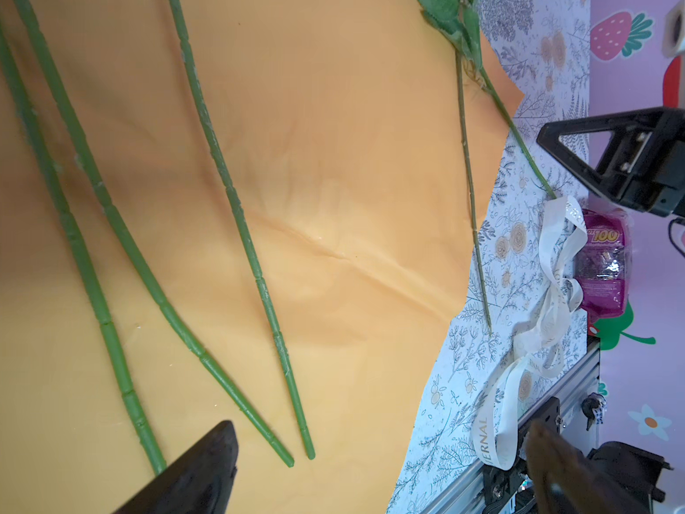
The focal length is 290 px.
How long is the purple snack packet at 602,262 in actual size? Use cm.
Approximately 15.5 centimetres.
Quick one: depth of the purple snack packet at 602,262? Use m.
Approximately 0.458 metres.
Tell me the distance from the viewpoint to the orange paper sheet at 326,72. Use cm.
Approximately 20.8 centimetres.
